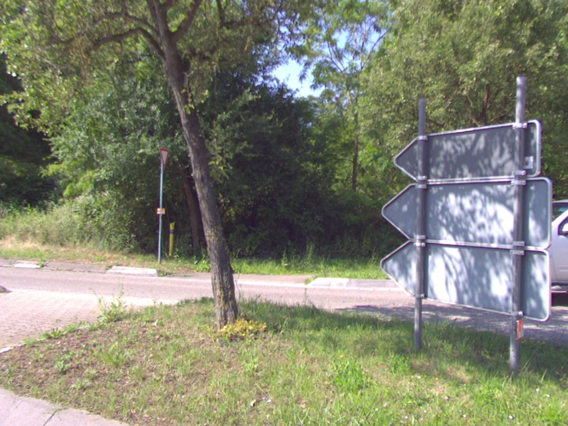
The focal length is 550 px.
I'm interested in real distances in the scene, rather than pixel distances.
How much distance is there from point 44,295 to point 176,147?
6686mm

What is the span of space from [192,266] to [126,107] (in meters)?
5.16

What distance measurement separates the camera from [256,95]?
16.8 m

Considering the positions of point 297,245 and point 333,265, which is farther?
point 297,245

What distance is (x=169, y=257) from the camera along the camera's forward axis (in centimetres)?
1693

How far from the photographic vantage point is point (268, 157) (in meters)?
16.3

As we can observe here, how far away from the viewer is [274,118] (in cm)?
1836

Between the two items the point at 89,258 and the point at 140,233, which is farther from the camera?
the point at 140,233

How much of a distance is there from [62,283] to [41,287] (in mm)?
845

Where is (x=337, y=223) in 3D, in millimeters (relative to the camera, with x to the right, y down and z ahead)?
(1709, 313, 17590)

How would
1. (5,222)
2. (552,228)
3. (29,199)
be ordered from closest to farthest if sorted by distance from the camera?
(552,228) → (5,222) → (29,199)

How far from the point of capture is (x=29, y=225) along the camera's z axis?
19803mm

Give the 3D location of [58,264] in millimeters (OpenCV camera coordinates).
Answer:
(-5819, 1284, 14392)

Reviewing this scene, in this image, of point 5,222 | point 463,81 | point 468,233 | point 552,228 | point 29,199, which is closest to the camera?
point 552,228

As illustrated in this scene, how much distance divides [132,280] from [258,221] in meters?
9.73

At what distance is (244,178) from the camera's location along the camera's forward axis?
1510 centimetres

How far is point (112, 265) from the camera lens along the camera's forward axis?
14.0 m

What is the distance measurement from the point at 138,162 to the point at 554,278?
1252 centimetres

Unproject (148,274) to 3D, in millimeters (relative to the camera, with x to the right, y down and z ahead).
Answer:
(-3148, 1397, 12954)

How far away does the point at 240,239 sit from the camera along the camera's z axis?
1722cm

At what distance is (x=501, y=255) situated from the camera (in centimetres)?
424

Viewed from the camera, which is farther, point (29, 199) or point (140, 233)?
point (29, 199)

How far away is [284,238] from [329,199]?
1.93 metres
